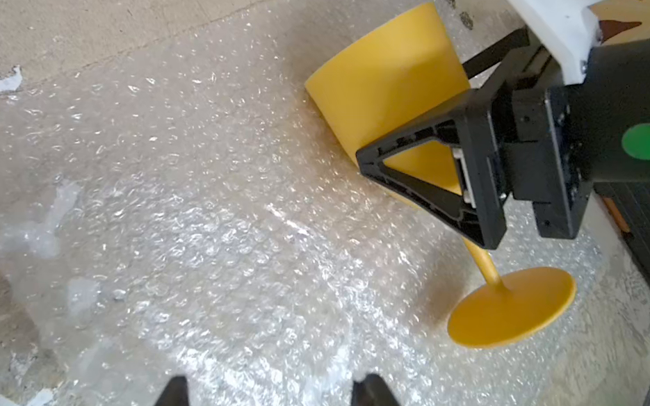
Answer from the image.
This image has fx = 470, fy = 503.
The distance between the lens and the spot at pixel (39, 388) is 17.9 centimeters.
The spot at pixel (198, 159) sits 24.2 centimeters from the camera.
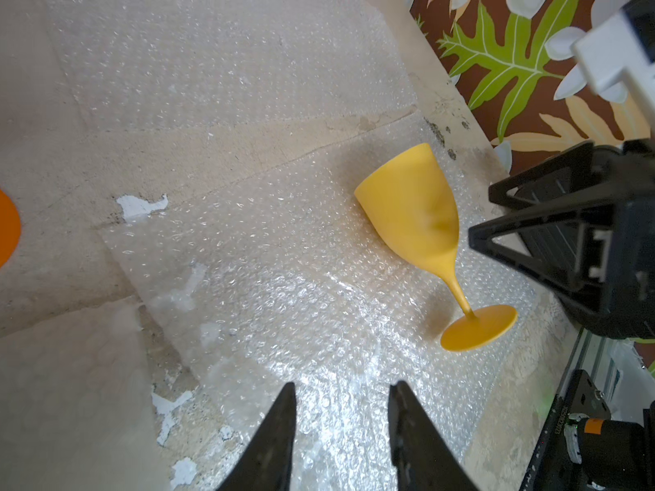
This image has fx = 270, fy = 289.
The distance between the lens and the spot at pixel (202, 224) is 22.0 centimeters.
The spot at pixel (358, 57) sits 39.0 centimeters from the camera.
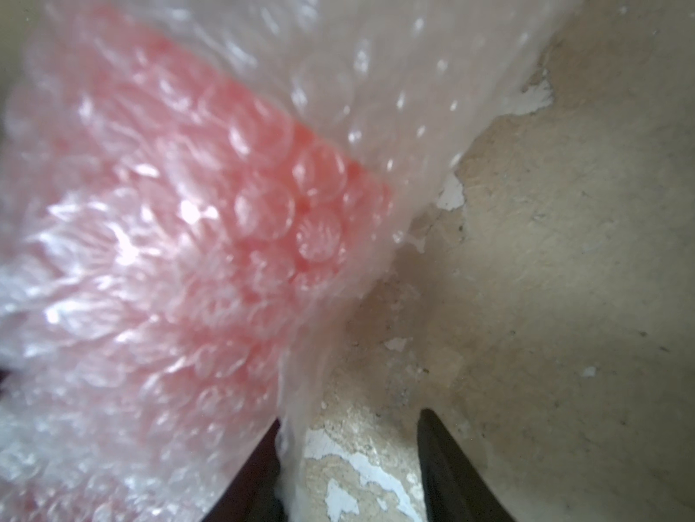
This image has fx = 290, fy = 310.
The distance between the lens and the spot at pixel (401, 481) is 11.7 centimeters.
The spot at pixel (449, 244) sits 11.1 centimeters from the camera.
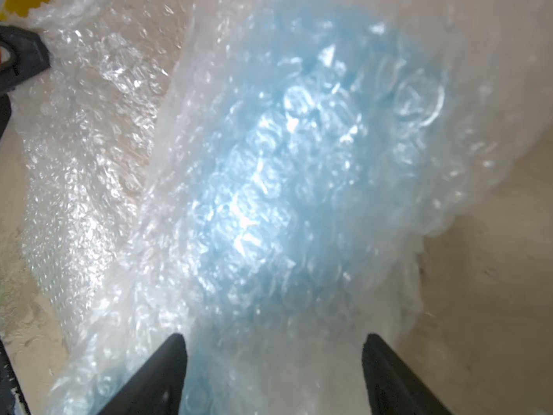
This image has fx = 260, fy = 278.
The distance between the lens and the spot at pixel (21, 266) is 26.0 centimeters.
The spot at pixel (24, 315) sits 24.6 centimeters from the camera.
